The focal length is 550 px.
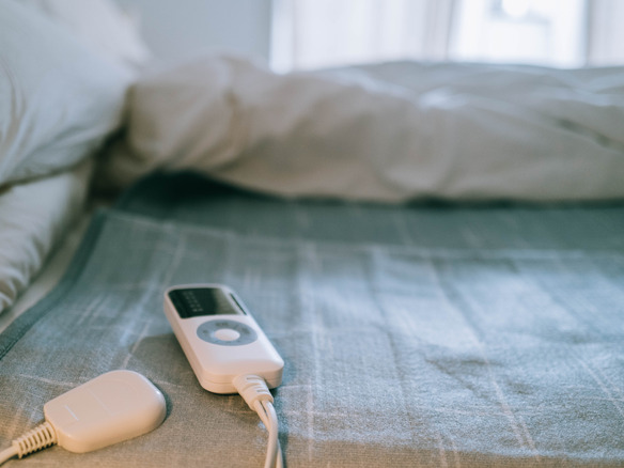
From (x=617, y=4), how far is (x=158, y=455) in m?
3.09

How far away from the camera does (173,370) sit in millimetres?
394

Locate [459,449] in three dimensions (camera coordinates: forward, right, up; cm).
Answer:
(33, 9, -13)

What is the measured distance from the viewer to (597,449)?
0.34 meters

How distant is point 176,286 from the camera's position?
48cm

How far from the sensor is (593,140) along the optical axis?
81 centimetres

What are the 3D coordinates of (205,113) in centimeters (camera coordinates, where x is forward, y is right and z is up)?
(78, -15, 17)

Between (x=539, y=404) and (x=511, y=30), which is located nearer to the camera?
(x=539, y=404)

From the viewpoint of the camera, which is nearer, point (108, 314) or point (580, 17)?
point (108, 314)

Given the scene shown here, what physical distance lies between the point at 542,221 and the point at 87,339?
0.62 meters

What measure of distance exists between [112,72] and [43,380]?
19.2 inches

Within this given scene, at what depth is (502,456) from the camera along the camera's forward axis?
0.33 meters

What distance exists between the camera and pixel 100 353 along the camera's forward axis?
0.40 metres

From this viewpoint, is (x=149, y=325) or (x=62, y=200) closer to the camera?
(x=149, y=325)

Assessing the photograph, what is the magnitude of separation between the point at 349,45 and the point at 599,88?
1923 millimetres

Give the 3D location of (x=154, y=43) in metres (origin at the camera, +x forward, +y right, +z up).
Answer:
(2.58, -0.74, 0.89)

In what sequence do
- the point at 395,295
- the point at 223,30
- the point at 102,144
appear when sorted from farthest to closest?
the point at 223,30 > the point at 102,144 > the point at 395,295

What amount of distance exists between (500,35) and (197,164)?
2.40 meters

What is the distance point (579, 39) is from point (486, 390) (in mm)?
2863

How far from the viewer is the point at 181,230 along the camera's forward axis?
0.65 metres

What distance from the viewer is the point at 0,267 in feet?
1.51

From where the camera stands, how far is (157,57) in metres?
2.59

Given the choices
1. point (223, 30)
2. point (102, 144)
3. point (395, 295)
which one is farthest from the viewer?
point (223, 30)
